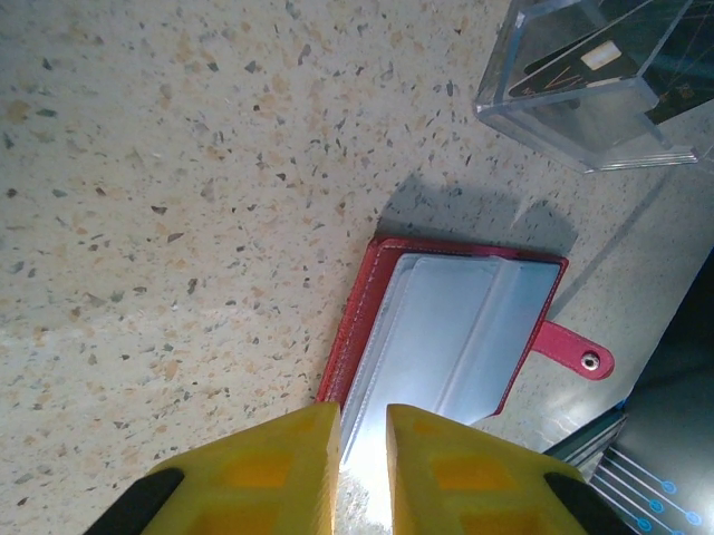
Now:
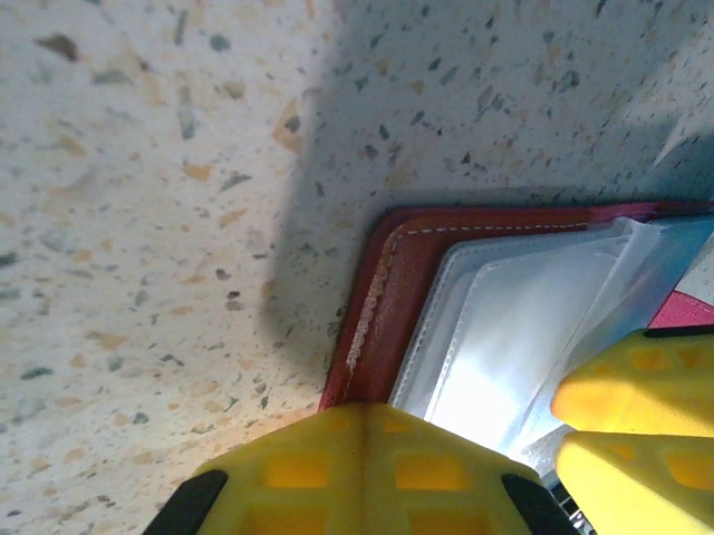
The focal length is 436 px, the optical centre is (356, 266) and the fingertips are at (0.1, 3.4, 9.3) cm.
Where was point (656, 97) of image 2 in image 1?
[505, 180]
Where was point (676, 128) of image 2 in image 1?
[525, 197]
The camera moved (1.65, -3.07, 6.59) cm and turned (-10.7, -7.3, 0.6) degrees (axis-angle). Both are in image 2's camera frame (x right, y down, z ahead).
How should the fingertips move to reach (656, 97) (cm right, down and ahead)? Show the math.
In image 1: (505, 180)
Lens distortion: small
Corrected for the turn = (505, 180) rotated by (10.7, 7.3, -0.6) degrees = (580, 81)
Shift in x = 580 - 656 = -76 px
Pixels from centre = 580 - 356 = 224 px
Depth = (focal length · move right - pixels from centre · move ahead) / shift = (436 · 1.65 - 224 · 6.59) / (-76) = (719.4 - 1476.16) / (-76) = -756.76 / (-76) = 10.0 cm
Right of the camera = (x - centre x) · depth / focal length = (656 - 356) · 10.0 / 436 = 6.9 cm
Down from the camera = (y - centre y) · depth / focal length = (97 - 266) · 10.0 / 436 = -3.9 cm
Offset = (right, down, depth) - fingertips = (6.9, -3.9, 10.0) - (0.1, 3.4, 9.3) = (6.8, -7.3, 0.7) cm
If I closed now, would that point be between the fingertips? no
